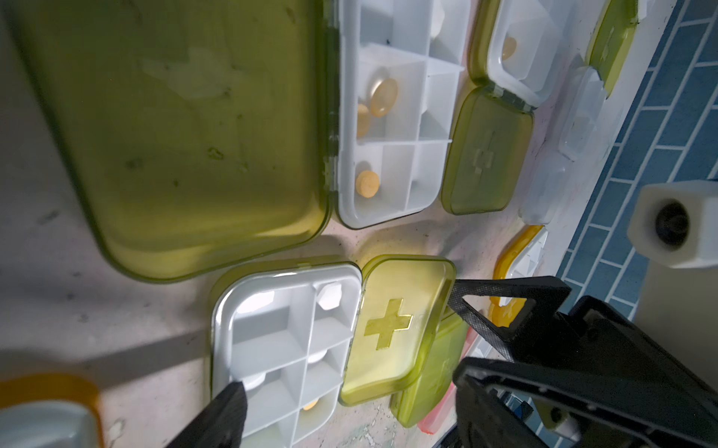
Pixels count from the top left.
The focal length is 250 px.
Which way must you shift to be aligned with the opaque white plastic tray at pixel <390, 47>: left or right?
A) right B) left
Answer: A
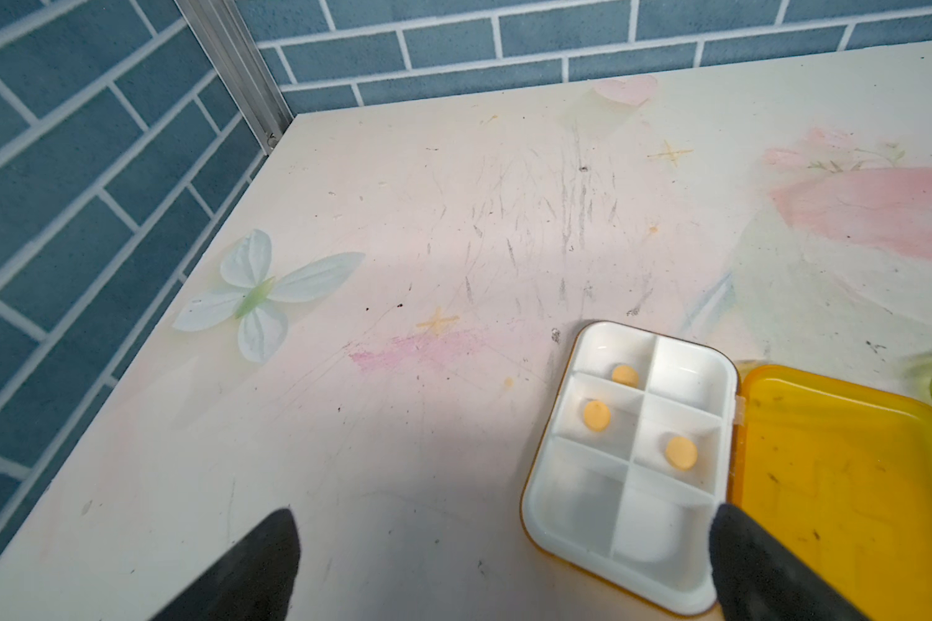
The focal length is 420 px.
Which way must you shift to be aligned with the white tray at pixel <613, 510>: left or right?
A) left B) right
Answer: B
